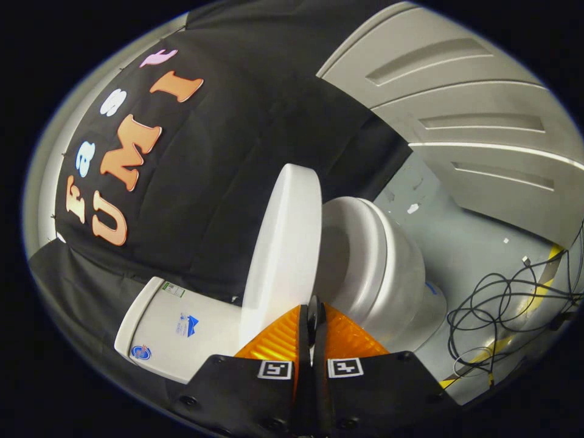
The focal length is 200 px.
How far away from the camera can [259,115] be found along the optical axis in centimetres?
80.2

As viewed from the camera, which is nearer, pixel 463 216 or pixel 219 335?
pixel 219 335

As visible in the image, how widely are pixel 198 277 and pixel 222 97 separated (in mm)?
1167

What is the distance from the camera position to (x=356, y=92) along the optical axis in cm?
28.9

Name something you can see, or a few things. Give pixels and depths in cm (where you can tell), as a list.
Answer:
- grey floor (465, 243): 40.9 cm
- seat (364, 243)
- white panelled door (465, 121)
- tank (178, 328): 35.7 cm
- bowl (398, 286)

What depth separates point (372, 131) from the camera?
2.918ft

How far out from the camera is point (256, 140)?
2.795 feet

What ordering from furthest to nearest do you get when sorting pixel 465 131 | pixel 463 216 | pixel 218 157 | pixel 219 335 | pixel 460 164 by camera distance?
pixel 218 157, pixel 463 216, pixel 219 335, pixel 460 164, pixel 465 131

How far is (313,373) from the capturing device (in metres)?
0.060

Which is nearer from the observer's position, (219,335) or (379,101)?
(379,101)

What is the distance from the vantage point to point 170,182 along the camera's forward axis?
2.797 feet

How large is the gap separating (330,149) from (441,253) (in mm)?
729

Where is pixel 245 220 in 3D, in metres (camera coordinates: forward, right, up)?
(1.011, -0.241, -0.008)

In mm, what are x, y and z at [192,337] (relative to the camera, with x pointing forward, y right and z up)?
(348, -249, -316)

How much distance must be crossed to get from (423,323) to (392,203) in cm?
67.1

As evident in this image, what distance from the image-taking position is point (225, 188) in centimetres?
92.1

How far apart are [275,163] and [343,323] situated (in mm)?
897

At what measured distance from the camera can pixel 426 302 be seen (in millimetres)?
318
